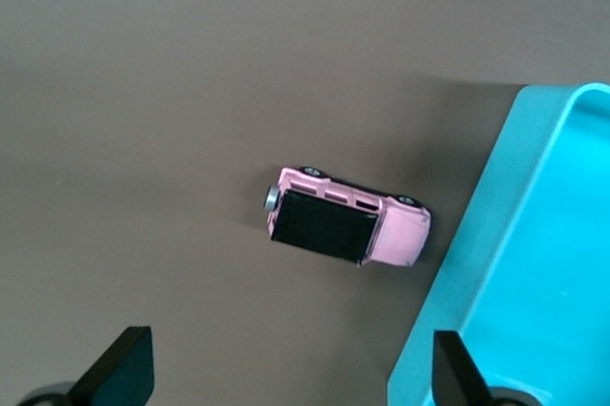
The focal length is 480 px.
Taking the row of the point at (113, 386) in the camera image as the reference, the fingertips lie above it.
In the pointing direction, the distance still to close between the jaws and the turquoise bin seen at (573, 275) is 225 millimetres.
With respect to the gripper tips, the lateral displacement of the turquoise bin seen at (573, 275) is 217 millimetres right.
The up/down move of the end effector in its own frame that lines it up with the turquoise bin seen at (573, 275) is 59 millimetres down.
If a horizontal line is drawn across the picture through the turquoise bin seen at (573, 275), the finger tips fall below it.
